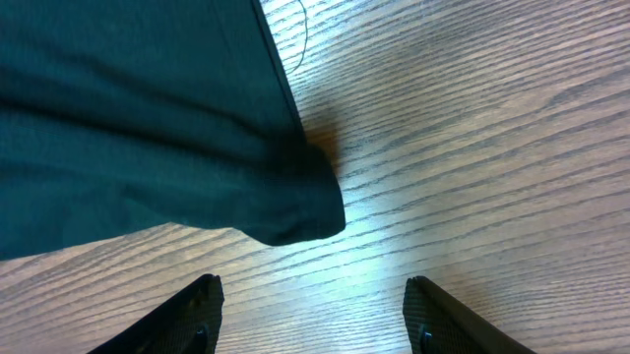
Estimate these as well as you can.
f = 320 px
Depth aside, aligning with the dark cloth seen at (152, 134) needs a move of 8.6 cm left and 2.1 cm up.
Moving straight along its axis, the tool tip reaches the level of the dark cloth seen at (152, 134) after 9.1 cm.
